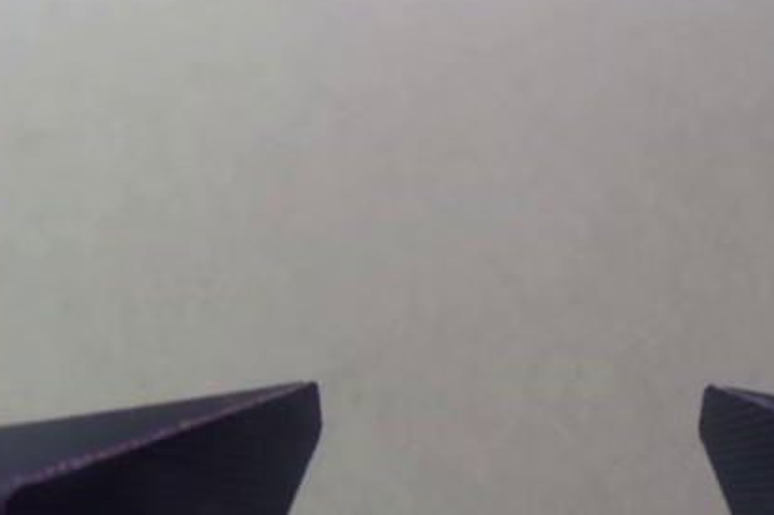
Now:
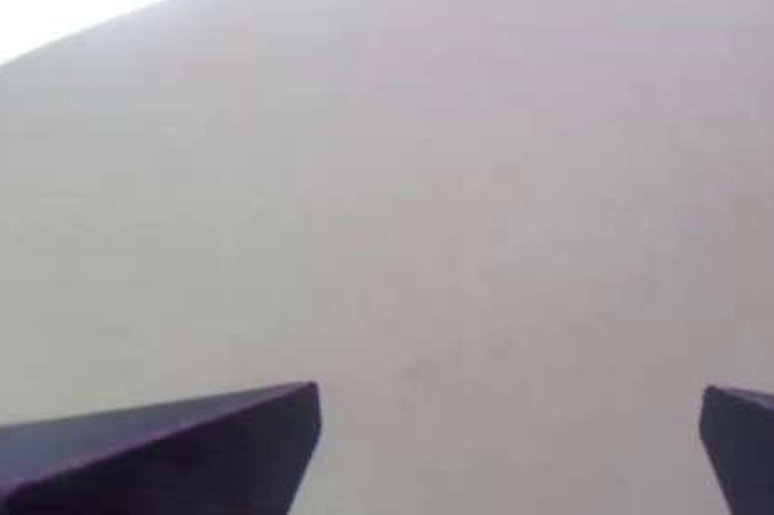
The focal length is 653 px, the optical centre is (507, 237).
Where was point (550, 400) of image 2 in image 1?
[507, 396]
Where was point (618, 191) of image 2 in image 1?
[570, 116]
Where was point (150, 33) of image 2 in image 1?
out of view
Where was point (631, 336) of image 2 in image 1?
[599, 303]
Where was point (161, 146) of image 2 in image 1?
[8, 118]
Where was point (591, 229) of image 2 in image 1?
[541, 168]
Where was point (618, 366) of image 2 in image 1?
[586, 343]
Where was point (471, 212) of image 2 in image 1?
[389, 159]
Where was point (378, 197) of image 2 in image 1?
[271, 151]
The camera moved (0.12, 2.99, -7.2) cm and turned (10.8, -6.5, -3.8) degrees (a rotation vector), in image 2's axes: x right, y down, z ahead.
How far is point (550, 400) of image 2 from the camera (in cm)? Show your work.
In image 1: (507, 396)
Lens distortion: small
Without the rotation = (507, 396) rotated by (-10.8, 6.5, 3.8) degrees = (568, 538)
Disparity in y = 538 - 400 = 138 px
Pixels from centre = 538 - 237 = 301 px
Depth = (focal length · move down - pixels from centre · move ahead) / disparity = (653 · 2.99 - 301 · (-7.2)) / 138 = (1952.47 - (-2167.2)) / 138 = 4119.67 / 138 = 29.9 cm
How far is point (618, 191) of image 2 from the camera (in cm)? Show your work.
In image 1: (570, 116)
Lens distortion: small
Without the rotation = (570, 116) rotated by (-10.8, 6.5, 3.8) degrees = (648, 246)
Disparity in y = 246 - 191 = 55 px
Pixels from centre = 246 - 237 = 9 px
Depth = (focal length · move down - pixels from centre · move ahead) / disparity = (653 · 2.99 - 9 · (-7.2)) / 55 = (1952.47 - (-64.8)) / 55 = 2017.27 / 55 = 36.7 cm
